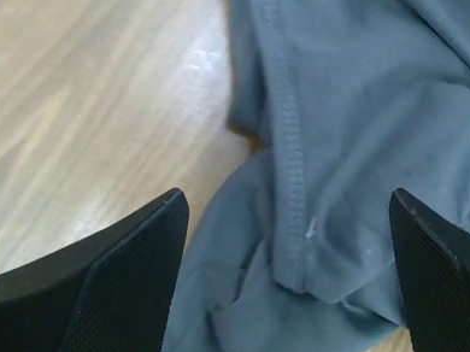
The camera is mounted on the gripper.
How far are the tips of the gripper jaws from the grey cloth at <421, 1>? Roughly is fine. 0.11 m.
